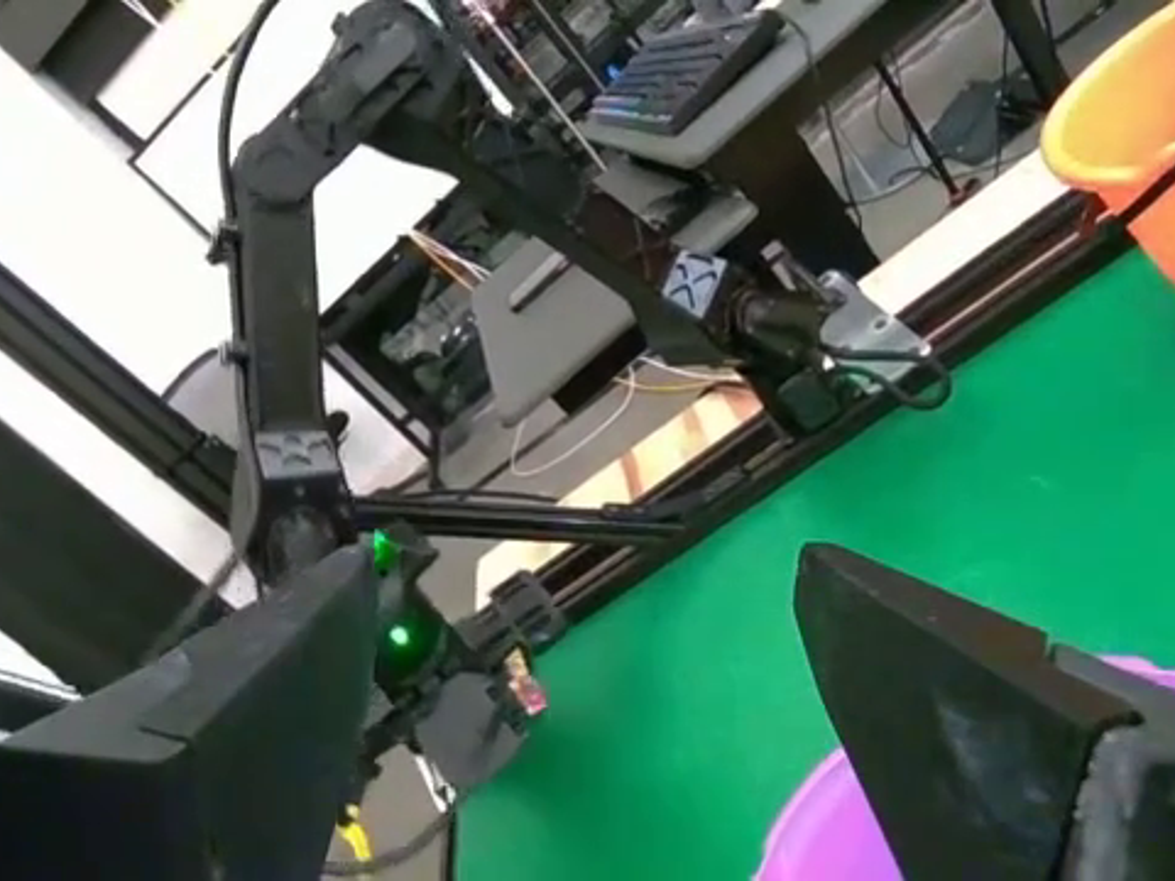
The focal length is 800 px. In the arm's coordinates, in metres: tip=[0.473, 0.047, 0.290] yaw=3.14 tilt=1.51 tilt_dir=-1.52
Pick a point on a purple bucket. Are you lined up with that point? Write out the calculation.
Purple bucket: at (823, 843)
Where the gripper would land if lowered straight down: below the picture
Gap right in the picture ≈ -0.039 m
Gap up in the picture ≈ 0.079 m
Picture right, in the arm's axes = (cos(yaw), sin(yaw)) = (cos(3.14), sin(3.14)) = (-1.000, 0.002)
Picture up, in the arm's axes = (-sin(yaw), cos(yaw)) = (-0.002, -1.000)
Move = gap right * picture right + gap up * picture up = -0.039 * (-1.000, 0.002) + 0.079 * (-0.002, -1.000) = (0.039, -0.079) m
New position = tip + move = (0.473, 0.047) + (0.039, -0.079) = (0.512, -0.032) m
Length of the move = sqrt(0.039^2 + (-0.079)^2) = 0.088 m
Lined up (within 0.02 m)? 0.088 >= 0.02, so no
